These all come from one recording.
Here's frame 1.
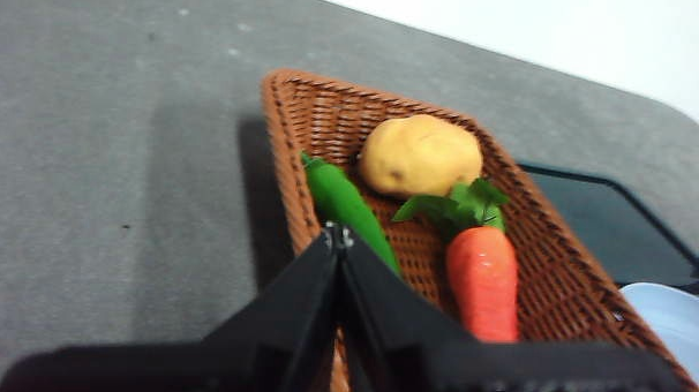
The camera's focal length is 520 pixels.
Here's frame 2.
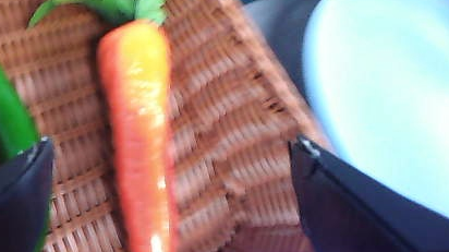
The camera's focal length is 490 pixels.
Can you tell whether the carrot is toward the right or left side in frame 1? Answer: right
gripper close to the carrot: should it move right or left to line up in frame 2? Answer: left
